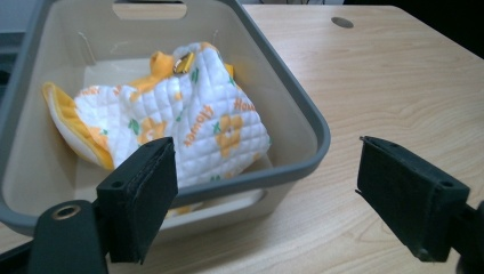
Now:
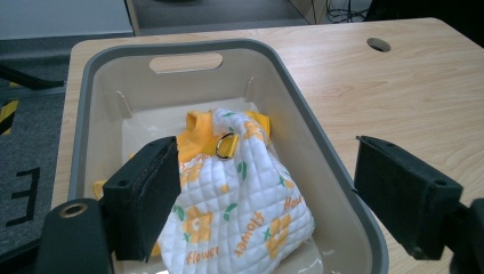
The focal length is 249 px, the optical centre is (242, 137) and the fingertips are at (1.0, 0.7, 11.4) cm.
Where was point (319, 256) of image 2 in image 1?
[272, 169]
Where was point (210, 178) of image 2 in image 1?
[165, 88]
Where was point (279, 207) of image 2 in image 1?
[229, 105]
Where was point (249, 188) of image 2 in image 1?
[200, 86]
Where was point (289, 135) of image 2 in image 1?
[253, 80]
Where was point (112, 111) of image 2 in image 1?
[74, 55]
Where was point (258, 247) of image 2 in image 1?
[207, 139]
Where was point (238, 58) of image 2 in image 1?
[202, 9]
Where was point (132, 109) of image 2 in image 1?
[96, 57]
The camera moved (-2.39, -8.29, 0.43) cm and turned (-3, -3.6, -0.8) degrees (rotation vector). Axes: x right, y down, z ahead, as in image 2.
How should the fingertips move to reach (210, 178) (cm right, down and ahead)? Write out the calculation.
Same point in image 1: (165, 88)
Lens distortion: small
Corrected for the turn = (165, 88) rotated by (3, 3.6, 0.8) degrees = (182, 74)
Parallax in y = 74 - 178 = -104 px
Pixels from centre = 74 - 137 = -63 px
Depth = (focal length * move down - pixels from centre * move ahead) / parallax = (249 * (-8.29) - (-63) * 0.43) / (-104) = (-2064.21 - (-27.09)) / (-104) = -2037.12 / (-104) = 19.6 cm
Right of the camera = (x - centre x) * depth / focal length = (210 - 242) * 19.6 / 249 = -2.5 cm
Down from the camera = (y - centre y) * depth / focal length = (178 - 137) * 19.6 / 249 = 3.2 cm
Offset = (right, down, depth) - fingertips = (-2.5, 3.2, 19.6) - (1.0, 0.7, 11.4) = (-3.5, 2.5, 8.2) cm
If I closed now, would that point be between the fingertips? no
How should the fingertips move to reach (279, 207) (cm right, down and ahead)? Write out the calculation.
Same point in image 1: (229, 105)
Lens distortion: small
Corrected for the turn = (229, 105) rotated by (3, 3.6, 0.8) degrees = (245, 92)
Parallax in y = 92 - 207 = -115 px
Pixels from centre = 92 - 137 = -45 px
Depth = (focal length * move down - pixels from centre * move ahead) / parallax = (249 * (-8.29) - (-45) * 0.43) / (-115) = (-2064.21 - (-19.35)) / (-115) = -2044.86 / (-115) = 17.8 cm
Right of the camera = (x - centre x) * depth / focal length = (279 - 242) * 17.8 / 249 = 2.6 cm
Down from the camera = (y - centre y) * depth / focal length = (207 - 137) * 17.8 / 249 = 5.0 cm
Offset = (right, down, depth) - fingertips = (2.6, 5.0, 17.8) - (1.0, 0.7, 11.4) = (1.6, 4.3, 6.4) cm
If I closed now, would that point be between the fingertips? no
